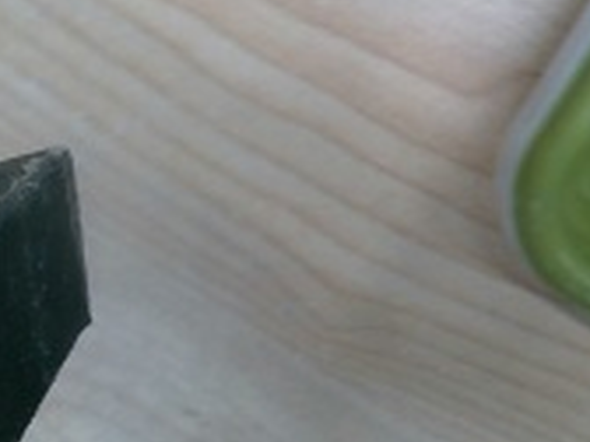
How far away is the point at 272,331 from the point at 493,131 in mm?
69

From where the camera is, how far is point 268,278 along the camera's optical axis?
0.180 meters

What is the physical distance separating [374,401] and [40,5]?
0.118 meters

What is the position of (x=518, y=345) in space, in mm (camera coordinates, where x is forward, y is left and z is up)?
(174, -52, -29)

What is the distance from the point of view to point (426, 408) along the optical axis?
183 mm

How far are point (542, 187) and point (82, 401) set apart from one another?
4.82 inches

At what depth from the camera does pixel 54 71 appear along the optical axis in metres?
0.174

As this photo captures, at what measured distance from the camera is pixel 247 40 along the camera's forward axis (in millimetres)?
168

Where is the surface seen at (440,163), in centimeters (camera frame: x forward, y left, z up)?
(17.0, -3.3, 1.3)

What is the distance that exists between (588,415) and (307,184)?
8.4 centimetres

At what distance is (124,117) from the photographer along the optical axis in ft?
0.573

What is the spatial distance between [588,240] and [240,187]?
7.9cm

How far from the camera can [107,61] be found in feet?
0.565

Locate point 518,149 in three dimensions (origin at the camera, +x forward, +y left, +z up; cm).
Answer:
(13.5, -4.0, 1.3)

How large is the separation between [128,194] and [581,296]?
4.01 inches

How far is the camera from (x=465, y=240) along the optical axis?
0.171 metres

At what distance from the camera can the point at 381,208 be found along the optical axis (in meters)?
0.173

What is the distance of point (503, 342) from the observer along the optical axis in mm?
175
